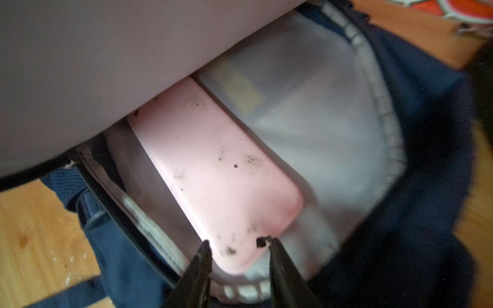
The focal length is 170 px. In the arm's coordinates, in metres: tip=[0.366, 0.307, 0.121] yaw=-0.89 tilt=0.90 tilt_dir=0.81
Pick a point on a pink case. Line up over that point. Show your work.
Pink case: pixel (213, 171)
Going straight down, the gripper lands at: (248, 242)
Error right in the image ≈ -0.029 m
Error up in the image ≈ 0.053 m
Image right, in the arm's axes = (cos(yaw), sin(yaw)) = (cos(-0.89), sin(-0.89)) = (0.629, -0.777)
Image up, in the arm's axes = (-sin(yaw), cos(yaw)) = (0.777, 0.629)
Move = error right · image right + error up · image up = -0.029 · (0.629, -0.777) + 0.053 · (0.777, 0.629) = (0.023, 0.056) m
Goal = tip + move = (0.366, 0.307) + (0.023, 0.056) = (0.389, 0.363) m
Length of the move = √(0.023² + 0.056²) = 0.061 m
Lined up to begin with (within 0.02 m)? 0.061 ≥ 0.02, so no
